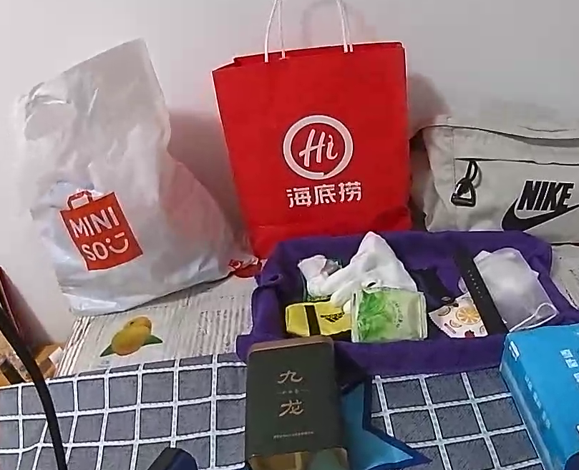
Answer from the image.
how far is it the surface at (406, 377) to the surface at (280, 172)
In meters, please. No need to be exact.
~0.30 metres
Which is further off, the surface at (284, 277) or the surface at (416, 322)?
The surface at (284, 277) is more distant.
How far does the camera sit from the surface at (443, 350) in meters? No need to be exact.
The surface at (443, 350) sits about 0.39 metres away.
How much distance separates the camera from the surface at (245, 59) in meters? No need to be exact.
Close to 0.60 metres.
